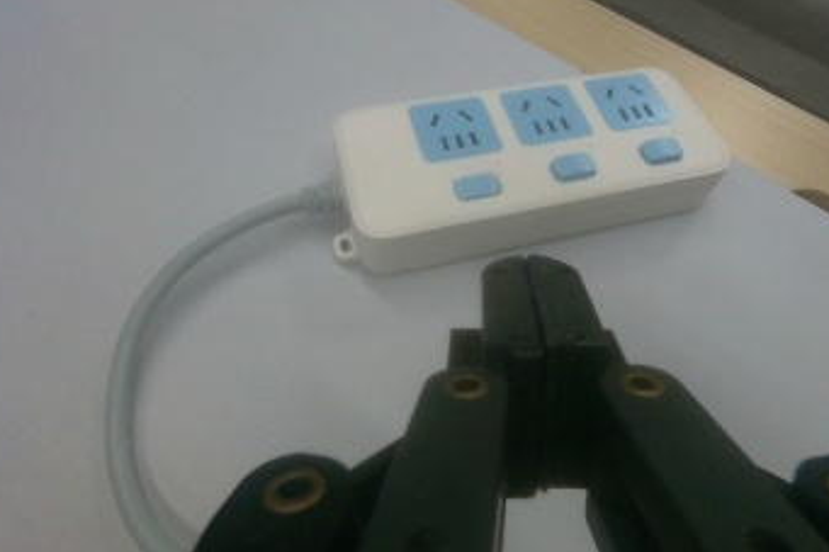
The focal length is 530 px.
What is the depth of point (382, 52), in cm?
29.8
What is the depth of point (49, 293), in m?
0.205
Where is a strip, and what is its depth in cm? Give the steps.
Pixel: (528, 161)
Endpoints: (346, 195), (721, 141)
Apparent span = √((721 - 346)² + (195 - 141)²) = 379 px
Real span ≈ 16.7 cm
Distance from the camera = focal length · real span / apparent span = 530 · 16.7 / 379 = 23.4 cm
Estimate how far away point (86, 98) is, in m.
0.261
